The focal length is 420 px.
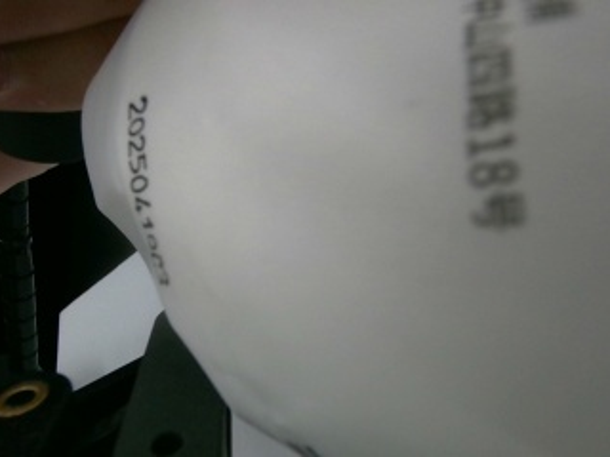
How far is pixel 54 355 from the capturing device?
352mm

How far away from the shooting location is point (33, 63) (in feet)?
0.222

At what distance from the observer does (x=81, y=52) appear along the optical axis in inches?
2.76

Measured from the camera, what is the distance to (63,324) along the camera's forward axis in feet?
1.224

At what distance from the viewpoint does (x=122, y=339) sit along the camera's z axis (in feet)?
0.991

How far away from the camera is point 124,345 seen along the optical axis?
0.969 ft

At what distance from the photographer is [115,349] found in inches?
11.73

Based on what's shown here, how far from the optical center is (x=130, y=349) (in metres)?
0.288
